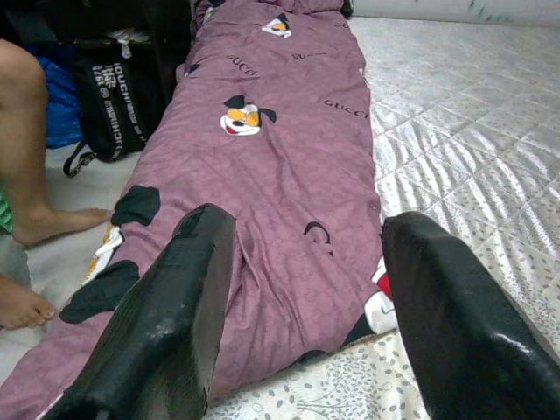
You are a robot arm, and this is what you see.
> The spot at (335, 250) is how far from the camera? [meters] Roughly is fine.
0.47
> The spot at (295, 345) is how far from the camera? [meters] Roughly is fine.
0.37
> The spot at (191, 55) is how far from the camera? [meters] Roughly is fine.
1.04
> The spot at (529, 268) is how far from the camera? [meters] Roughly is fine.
0.50
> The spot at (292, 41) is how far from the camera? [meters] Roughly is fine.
0.98
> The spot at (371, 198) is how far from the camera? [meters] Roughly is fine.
0.55
